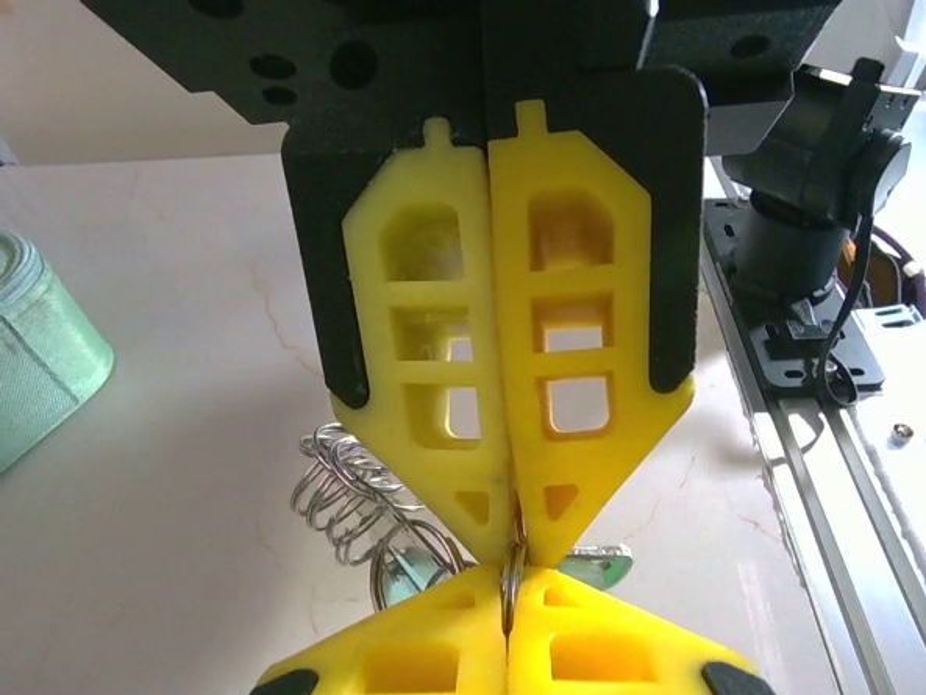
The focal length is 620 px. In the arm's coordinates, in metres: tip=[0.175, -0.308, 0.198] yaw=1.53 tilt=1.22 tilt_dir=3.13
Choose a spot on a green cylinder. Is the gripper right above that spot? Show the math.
Green cylinder: at (56, 359)
Spot straight below the gripper: below the picture
Gap right in the picture ~ -0.274 m
Gap up in the picture ~ 0.214 m
Picture right, in the arm's axes = (cos(yaw), sin(yaw)) = (cos(1.53), sin(1.53)) = (0.041, 0.999)
Picture up, in the arm's axes = (-sin(yaw), cos(yaw)) = (-0.999, 0.041)
Move = gap right * picture right + gap up * picture up = -0.274 * (0.041, 0.999) + 0.214 * (-0.999, 0.041) = (-0.225, -0.265) m
Goal = tip + move = (0.175, -0.308) + (-0.225, -0.265) = (-0.050, -0.573) m
Length of the move = sqrt((-0.225)**2 + (-0.265)**2) = 0.348 m
Lined up (within 0.02 m)? 0.348 >= 0.02, so no
